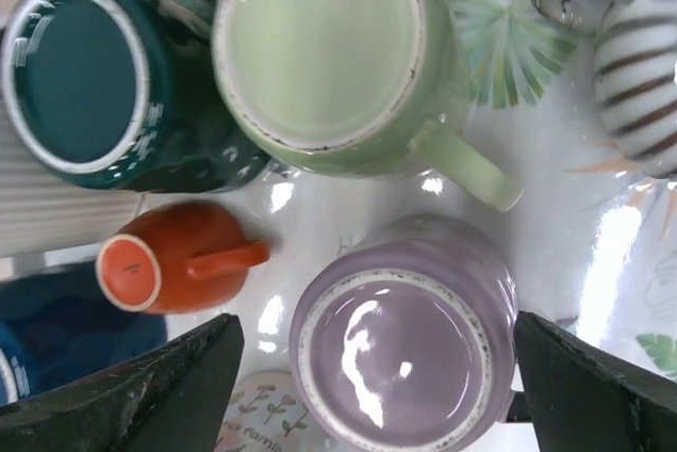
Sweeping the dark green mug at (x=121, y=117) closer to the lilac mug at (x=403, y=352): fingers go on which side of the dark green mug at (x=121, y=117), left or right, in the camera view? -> left
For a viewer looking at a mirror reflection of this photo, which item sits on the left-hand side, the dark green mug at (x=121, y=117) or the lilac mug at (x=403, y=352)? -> the lilac mug
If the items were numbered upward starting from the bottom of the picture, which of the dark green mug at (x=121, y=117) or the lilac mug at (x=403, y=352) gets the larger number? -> the dark green mug
